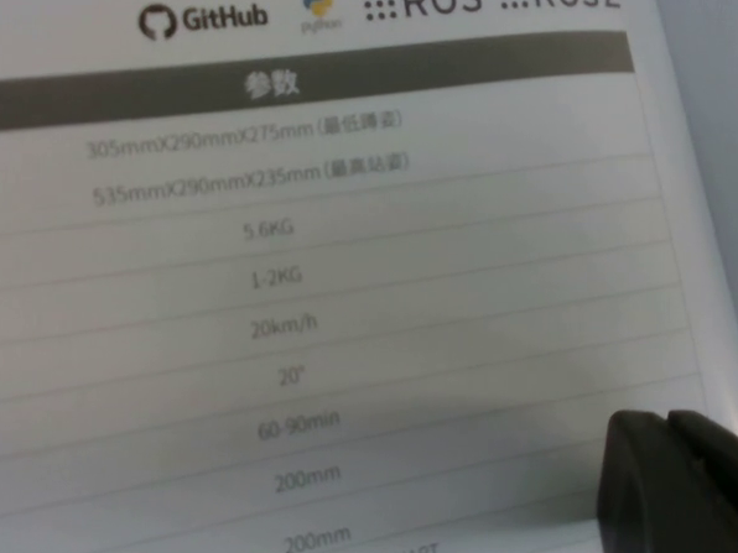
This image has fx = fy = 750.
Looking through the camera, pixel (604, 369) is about 14.1 centimeters away.
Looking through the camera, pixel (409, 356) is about 13.1 centimeters away.
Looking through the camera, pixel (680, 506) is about 8.3 centimeters away.
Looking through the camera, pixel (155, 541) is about 11.6 centimeters away.
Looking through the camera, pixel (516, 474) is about 13.3 centimeters away.
